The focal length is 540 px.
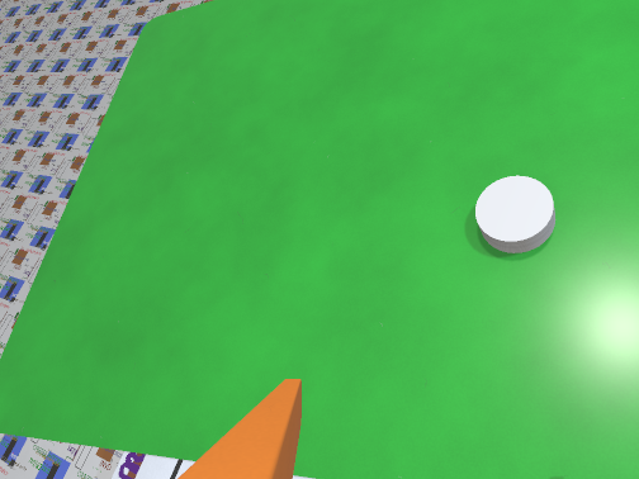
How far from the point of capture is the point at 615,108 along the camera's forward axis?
0.234 metres

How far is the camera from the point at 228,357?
0.869 feet

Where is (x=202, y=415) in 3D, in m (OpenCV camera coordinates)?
(-0.055, 0.083, 0.257)

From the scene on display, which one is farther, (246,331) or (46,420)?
(46,420)

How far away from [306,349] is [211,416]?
55 mm

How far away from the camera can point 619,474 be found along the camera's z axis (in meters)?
0.174

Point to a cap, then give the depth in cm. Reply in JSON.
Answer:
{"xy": [516, 214], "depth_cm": 21.9}

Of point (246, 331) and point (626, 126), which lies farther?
point (246, 331)

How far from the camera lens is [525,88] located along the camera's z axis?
0.260 metres

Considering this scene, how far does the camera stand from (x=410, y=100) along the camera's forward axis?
0.290m

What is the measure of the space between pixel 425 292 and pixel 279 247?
0.279ft

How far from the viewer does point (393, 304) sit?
23.9 centimetres

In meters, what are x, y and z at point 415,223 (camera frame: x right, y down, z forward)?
(0.046, -0.008, 0.253)

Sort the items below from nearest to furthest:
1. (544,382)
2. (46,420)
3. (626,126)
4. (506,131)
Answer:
(544,382)
(626,126)
(506,131)
(46,420)

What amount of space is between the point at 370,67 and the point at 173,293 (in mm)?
172

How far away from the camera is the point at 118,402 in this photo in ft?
0.927

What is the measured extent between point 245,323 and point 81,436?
0.340ft

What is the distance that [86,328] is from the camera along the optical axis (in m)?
0.318
